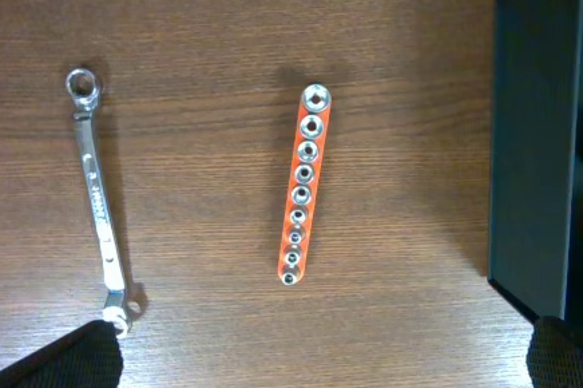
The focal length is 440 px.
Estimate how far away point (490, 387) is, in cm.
29.2
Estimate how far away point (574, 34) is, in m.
0.185
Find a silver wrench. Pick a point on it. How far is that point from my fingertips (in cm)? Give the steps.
Where the fingertips would meet: at (323, 342), depth ~ 9.5 cm
Silver wrench: at (80, 82), depth ~ 26.1 cm
Forward = object depth - fingertip depth = 26.1 - 9.5 = 16.6 cm
Right of the fingertips ~ -14.9 cm
Down from the fingertips ~ -9.8 cm
Total distance = sqrt(forward**2 + right**2 + down**2) = sqrt(16.6**2 + (-14.9)**2 + (-9.8)**2) = 24.4 cm
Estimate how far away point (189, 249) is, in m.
0.276
